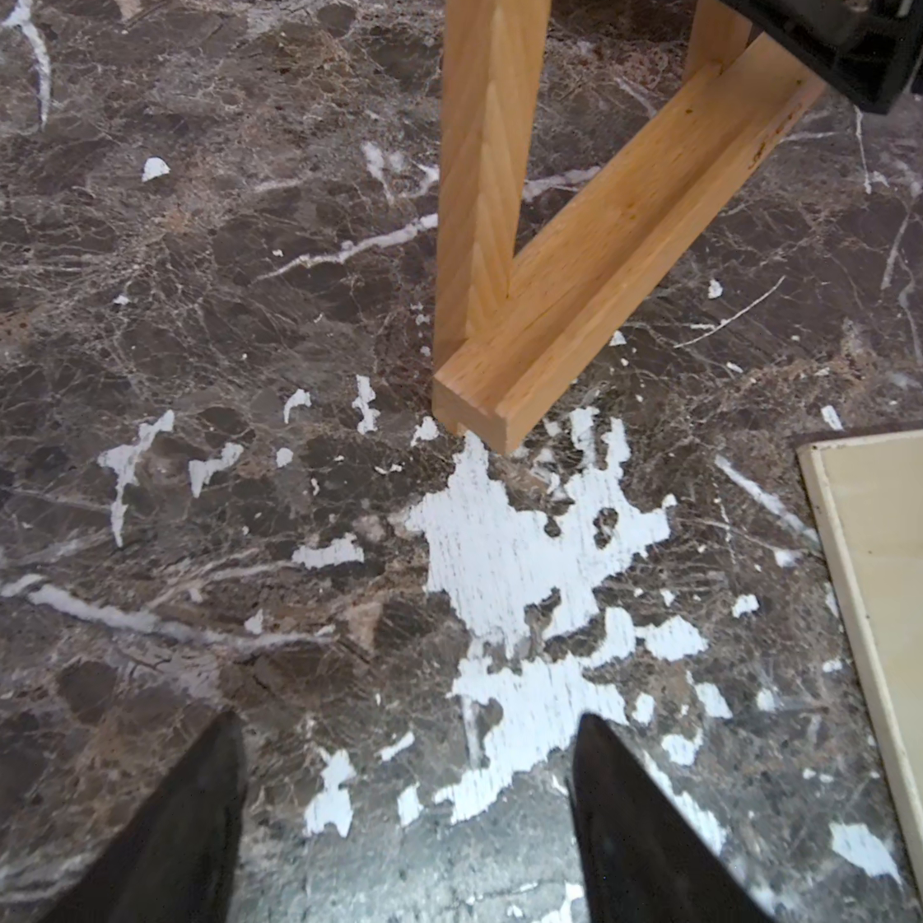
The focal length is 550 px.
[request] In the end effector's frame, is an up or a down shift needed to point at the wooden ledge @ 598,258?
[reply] In gripper coordinates, pointing straight at the wooden ledge @ 598,258 requires the gripper to move up.
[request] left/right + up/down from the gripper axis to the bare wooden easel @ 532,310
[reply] It's 3.7cm to the right and 4.3cm up in the gripper's frame.
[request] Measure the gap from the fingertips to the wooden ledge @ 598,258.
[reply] The wooden ledge @ 598,258 is 13.4cm away.
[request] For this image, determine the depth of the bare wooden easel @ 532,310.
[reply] That's 16.2cm.
